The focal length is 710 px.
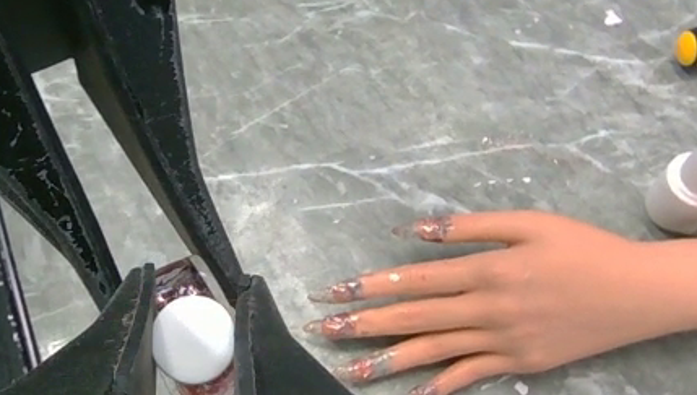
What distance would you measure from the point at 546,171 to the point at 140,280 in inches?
14.55

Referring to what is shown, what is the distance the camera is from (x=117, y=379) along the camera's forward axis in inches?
3.35

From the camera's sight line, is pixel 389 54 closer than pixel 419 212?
No

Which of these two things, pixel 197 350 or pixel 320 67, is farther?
pixel 320 67

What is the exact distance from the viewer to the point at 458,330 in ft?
1.317

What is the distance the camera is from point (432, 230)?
0.408 metres

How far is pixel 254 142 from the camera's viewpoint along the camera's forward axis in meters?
0.473

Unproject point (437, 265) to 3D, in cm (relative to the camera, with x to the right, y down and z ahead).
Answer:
(4.7, 3.7, 40.0)

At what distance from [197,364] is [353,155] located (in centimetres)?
35.4

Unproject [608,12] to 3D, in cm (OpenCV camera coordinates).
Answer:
(17.2, -12.5, 51.1)

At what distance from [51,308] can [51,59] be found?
1.038 ft

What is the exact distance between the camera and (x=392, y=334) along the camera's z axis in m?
0.401

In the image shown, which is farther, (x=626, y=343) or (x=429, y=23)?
(x=429, y=23)

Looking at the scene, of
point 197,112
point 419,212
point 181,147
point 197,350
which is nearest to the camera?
point 197,350

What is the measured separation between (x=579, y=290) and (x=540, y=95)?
152 millimetres

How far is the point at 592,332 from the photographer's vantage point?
0.388 meters

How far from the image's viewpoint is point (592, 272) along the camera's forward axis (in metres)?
0.388

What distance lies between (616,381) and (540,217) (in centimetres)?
9.9

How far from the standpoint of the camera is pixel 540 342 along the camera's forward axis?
39.0 cm

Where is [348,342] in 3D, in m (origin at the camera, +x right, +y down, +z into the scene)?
(-0.002, 0.085, 0.419)

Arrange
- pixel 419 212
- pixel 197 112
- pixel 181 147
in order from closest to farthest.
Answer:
pixel 181 147, pixel 419 212, pixel 197 112

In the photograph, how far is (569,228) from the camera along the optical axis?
40.1 cm

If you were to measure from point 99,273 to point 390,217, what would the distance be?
31.4 centimetres
